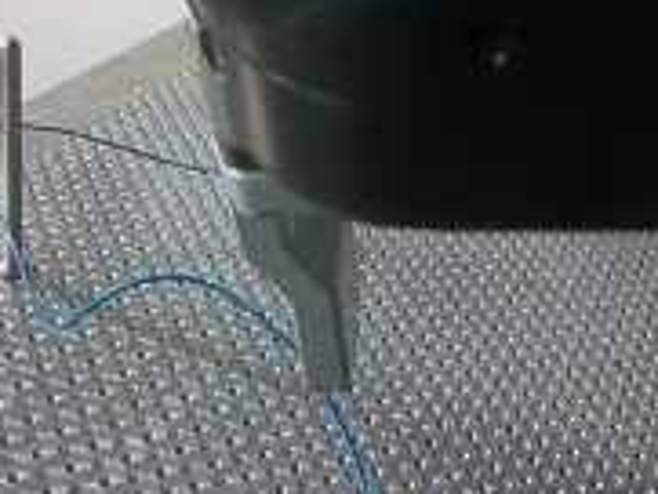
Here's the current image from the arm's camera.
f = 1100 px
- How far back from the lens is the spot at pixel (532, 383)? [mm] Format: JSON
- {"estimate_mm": 714}
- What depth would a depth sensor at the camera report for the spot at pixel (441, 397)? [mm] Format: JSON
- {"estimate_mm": 686}
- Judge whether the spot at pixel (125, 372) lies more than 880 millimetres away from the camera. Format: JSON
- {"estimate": false}
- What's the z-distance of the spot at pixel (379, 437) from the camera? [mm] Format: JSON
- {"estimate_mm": 648}
